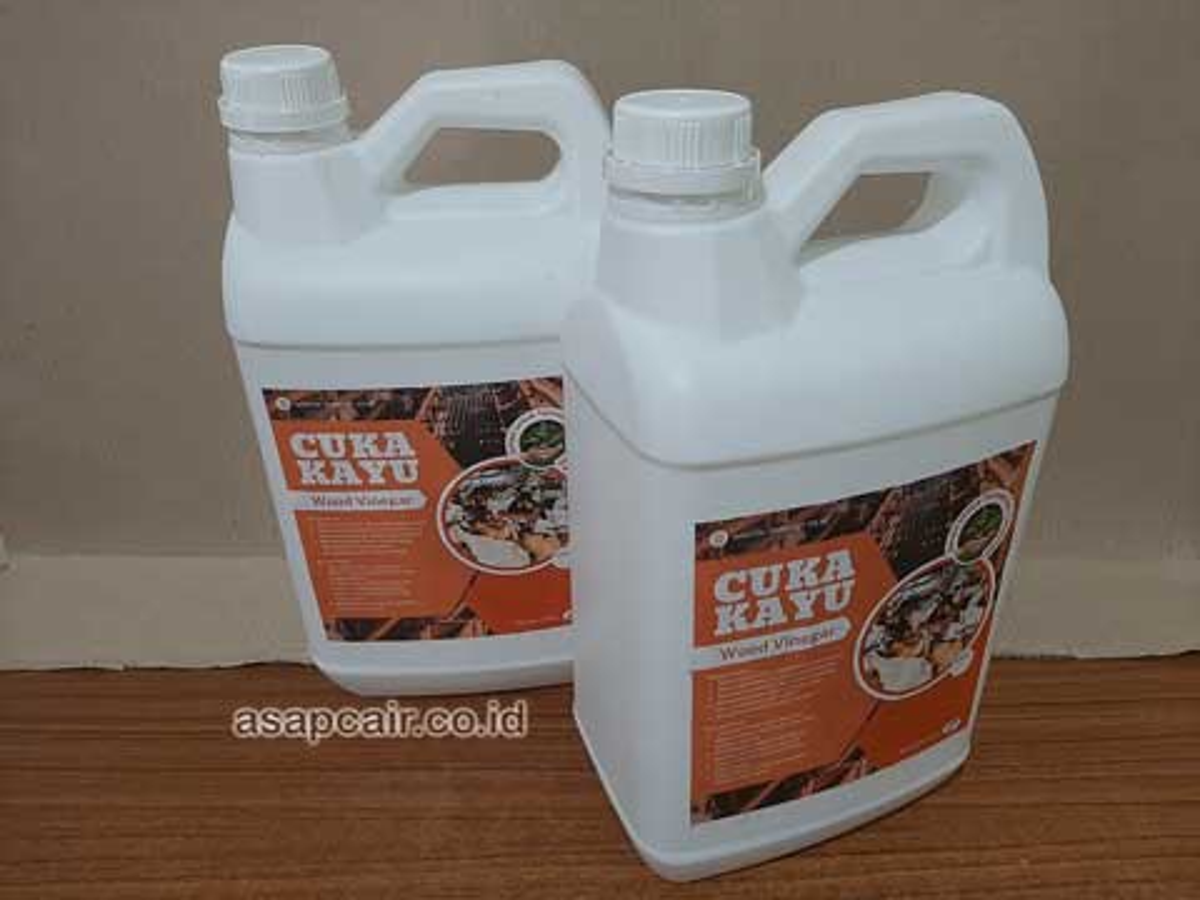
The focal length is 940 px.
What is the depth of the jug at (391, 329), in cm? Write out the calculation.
Endpoints: (427, 72), (427, 695)
True size: about 32.9 cm
Apparent size = 695 - 72 = 623 px
Depth = focal length * true size / apparent size = 940 * 32.9 / 623 = 49.6 cm
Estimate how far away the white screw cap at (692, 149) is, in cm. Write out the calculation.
Endpoints: (606, 155), (759, 155)
True size: about 5.1 cm
Apparent size = 759 - 606 = 153 px
Depth = focal length * true size / apparent size = 940 * 5.1 / 153 = 31.3 cm
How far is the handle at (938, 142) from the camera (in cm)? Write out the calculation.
Endpoints: (764, 170), (1045, 193)
True size: about 10.8 cm
Apparent size = sqrt((1045 - 764)^2 + (193 - 170)^2) = 282 px
Depth = focal length * true size / apparent size = 940 * 10.8 / 282 = 36.0 cm
